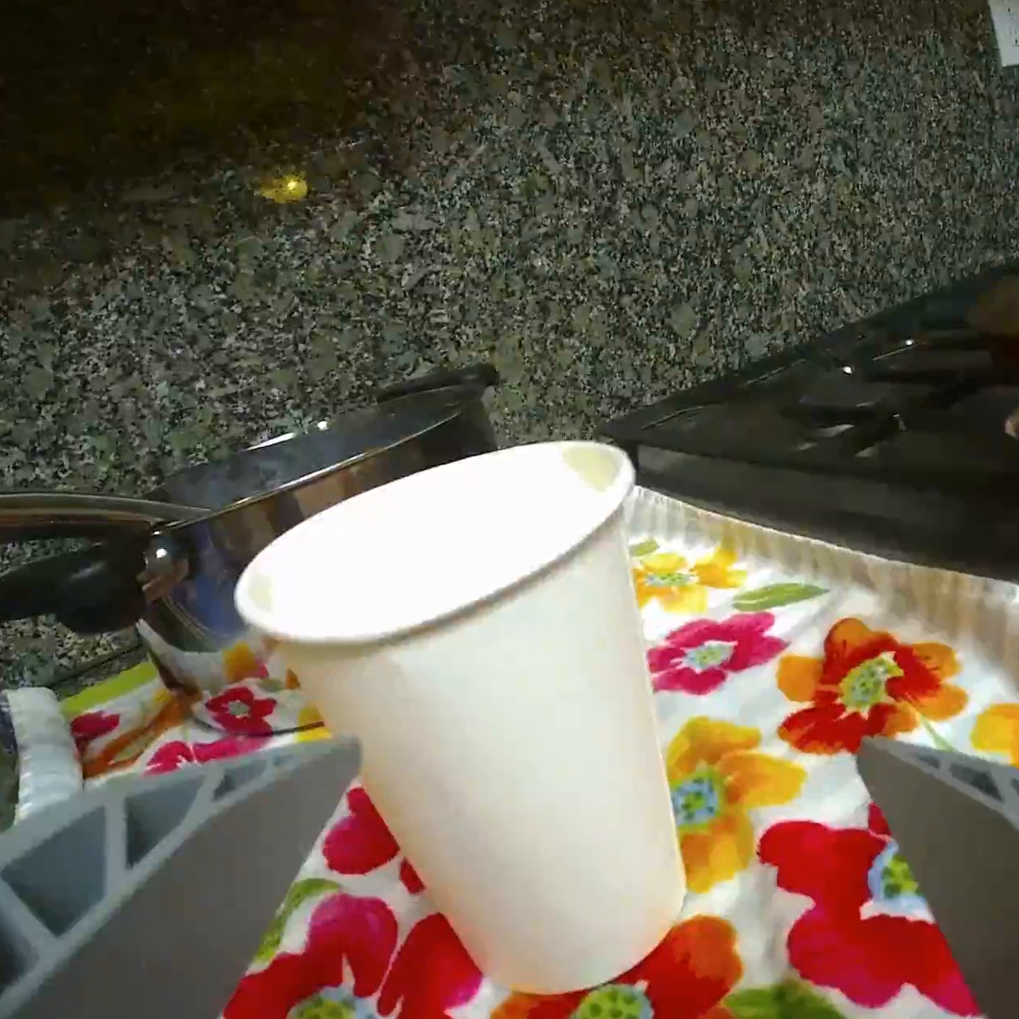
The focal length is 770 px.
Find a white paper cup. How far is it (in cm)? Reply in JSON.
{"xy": [453, 615], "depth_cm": 12.1}
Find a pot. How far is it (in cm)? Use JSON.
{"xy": [162, 566], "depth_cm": 28.1}
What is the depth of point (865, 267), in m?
0.780
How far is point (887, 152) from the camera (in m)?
0.769
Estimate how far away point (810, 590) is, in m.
0.311
